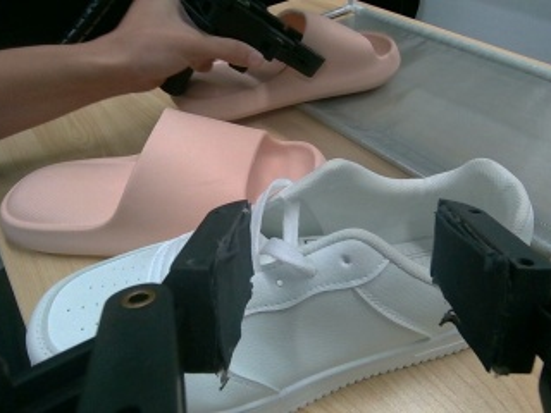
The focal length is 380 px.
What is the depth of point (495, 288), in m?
0.074
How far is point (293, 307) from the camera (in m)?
0.167
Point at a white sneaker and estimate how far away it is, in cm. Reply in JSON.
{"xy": [348, 305], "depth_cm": 16.6}
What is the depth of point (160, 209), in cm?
25.3
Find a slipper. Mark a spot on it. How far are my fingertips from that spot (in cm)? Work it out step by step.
Where the fingertips would meet: at (340, 227), depth ≈ 11.2 cm
Slipper: at (105, 205), depth ≈ 28.1 cm
Forward = object depth − fingertip depth = 28.1 − 11.2 = 16.9 cm
Right of the fingertips ≈ -16.3 cm
Down from the fingertips ≈ -0.7 cm
Total distance = √(forward² + right² + down²) = √(16.9² + (-16.3)² + (-0.7)²) = 23.5 cm
